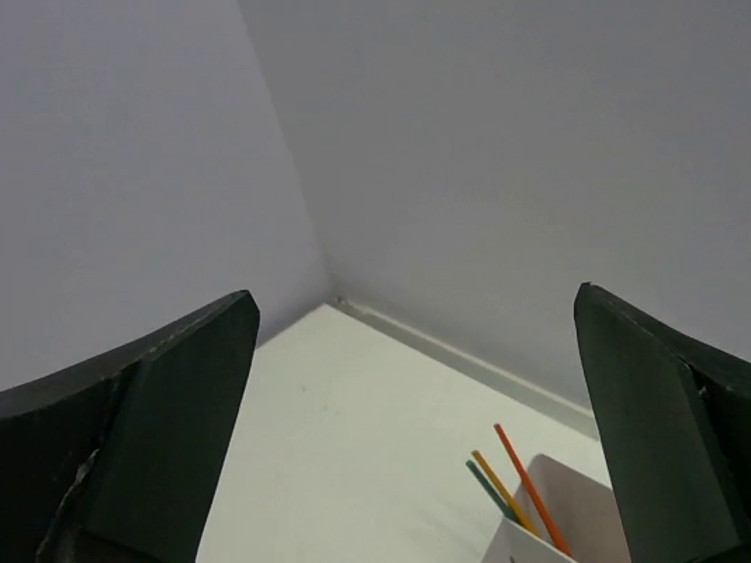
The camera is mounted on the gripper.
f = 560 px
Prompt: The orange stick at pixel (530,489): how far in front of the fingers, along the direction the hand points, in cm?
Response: The orange stick at pixel (530,489): 3.0cm.

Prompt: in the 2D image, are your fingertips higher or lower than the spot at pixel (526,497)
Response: The fingertips are higher in the 2D image.

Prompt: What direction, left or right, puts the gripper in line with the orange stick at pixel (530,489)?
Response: The answer is right.

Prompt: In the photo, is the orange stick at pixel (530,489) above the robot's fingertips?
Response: No.

